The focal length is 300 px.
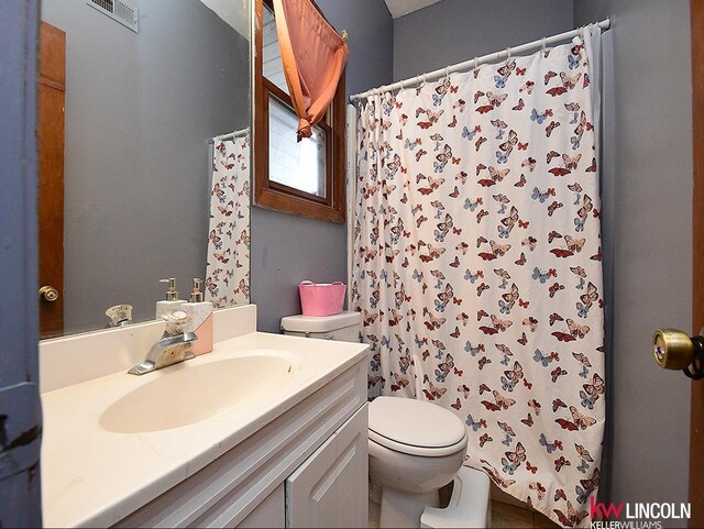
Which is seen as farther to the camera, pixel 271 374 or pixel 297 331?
pixel 297 331

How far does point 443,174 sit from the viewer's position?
4.53 feet

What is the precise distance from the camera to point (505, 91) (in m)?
1.27

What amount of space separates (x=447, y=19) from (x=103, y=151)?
2.18 m

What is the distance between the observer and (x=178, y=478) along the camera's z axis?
315mm

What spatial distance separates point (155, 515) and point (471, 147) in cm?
147

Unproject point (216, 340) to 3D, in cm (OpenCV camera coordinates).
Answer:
(-39, 22, 87)

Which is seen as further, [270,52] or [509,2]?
[509,2]

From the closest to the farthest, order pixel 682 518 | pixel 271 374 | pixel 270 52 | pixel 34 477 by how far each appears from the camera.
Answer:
pixel 34 477, pixel 682 518, pixel 271 374, pixel 270 52

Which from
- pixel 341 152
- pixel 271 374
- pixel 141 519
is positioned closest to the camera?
pixel 141 519

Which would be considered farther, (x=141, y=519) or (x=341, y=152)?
(x=341, y=152)

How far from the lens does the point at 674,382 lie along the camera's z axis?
53cm

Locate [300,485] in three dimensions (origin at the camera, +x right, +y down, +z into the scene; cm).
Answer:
(-8, 33, 45)

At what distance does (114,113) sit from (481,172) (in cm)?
126

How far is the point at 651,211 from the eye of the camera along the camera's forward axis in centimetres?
70

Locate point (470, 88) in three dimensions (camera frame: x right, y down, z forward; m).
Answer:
(0.52, -0.77, 1.33)

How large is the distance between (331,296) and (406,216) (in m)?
0.56

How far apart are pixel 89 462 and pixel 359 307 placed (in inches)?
51.8

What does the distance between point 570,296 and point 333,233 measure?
102 centimetres

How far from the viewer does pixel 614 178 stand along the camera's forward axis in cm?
104

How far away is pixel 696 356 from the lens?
375 mm

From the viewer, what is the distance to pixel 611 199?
1.09 metres

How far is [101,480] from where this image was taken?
0.98 ft
